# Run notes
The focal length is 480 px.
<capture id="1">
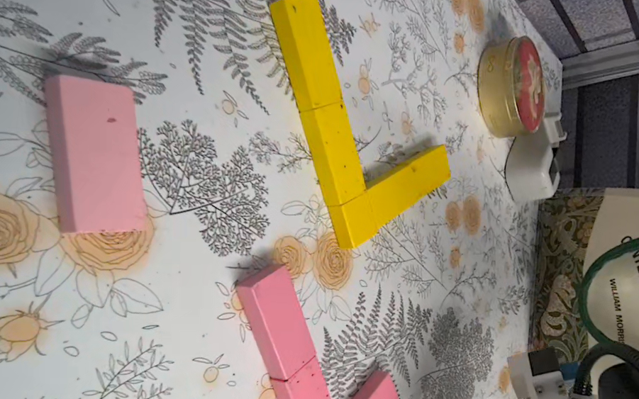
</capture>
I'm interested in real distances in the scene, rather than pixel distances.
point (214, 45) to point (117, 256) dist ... 120 millimeters
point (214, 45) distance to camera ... 293 millimeters
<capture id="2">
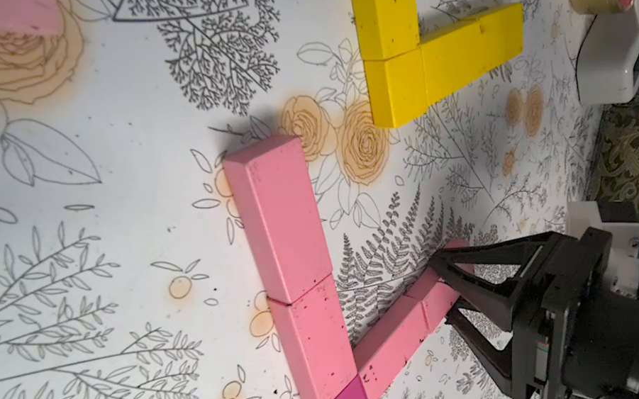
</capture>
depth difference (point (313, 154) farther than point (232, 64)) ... 31 millimeters
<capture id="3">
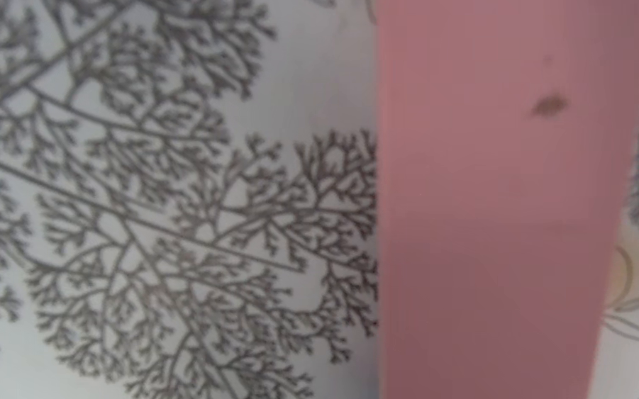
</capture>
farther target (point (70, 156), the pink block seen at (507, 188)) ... point (70, 156)
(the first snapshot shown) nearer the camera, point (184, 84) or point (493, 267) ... point (184, 84)
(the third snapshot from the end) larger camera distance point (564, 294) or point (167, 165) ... point (564, 294)
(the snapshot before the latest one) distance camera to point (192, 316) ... 194 millimeters
